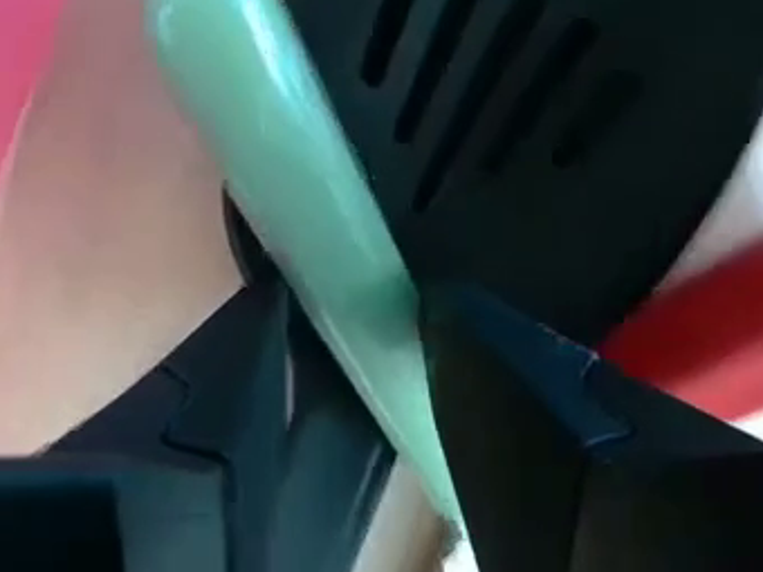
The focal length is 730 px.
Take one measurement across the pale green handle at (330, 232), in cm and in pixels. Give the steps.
Real size ≈ 1.6 cm
Edges: (276, 260), (378, 208)
Size in pixels = √((378 - 276)² + (260 - 208)²) = 114 px
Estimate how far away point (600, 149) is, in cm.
11.4
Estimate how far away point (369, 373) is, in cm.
10.9
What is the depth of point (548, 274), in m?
0.116
